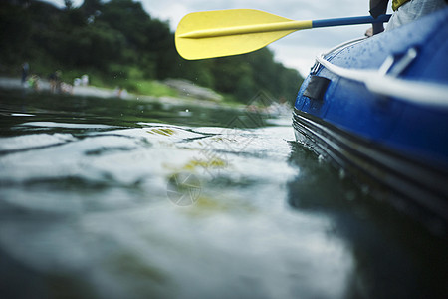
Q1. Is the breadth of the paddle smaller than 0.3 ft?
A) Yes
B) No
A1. B)

